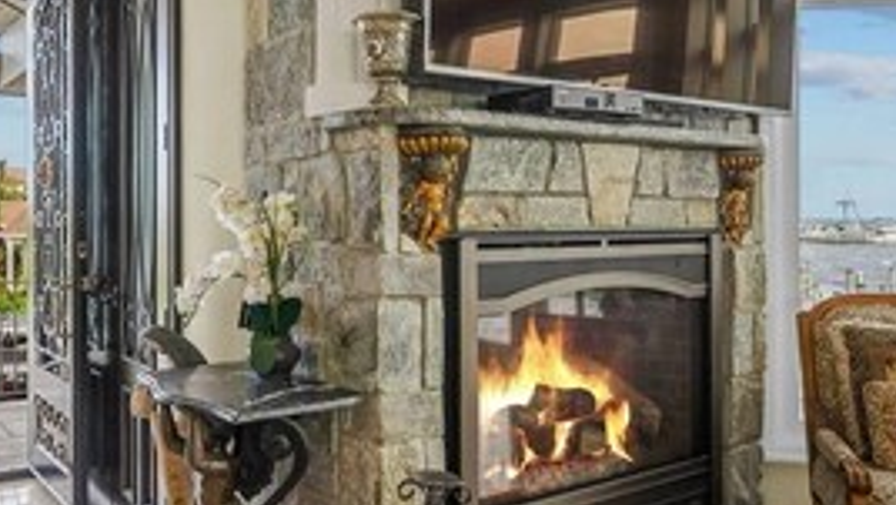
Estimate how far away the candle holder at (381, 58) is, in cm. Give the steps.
Edge pixels: (387, 10), (377, 108)
True size ≈ 22.5 cm
Apparent size = √((387 - 377)² + (108 - 10)²) = 99 px
Focal length ≈ 860 px
Distance from the camera = focal length · true size / apparent size = 860 · 22.5 / 99 = 195.5 cm
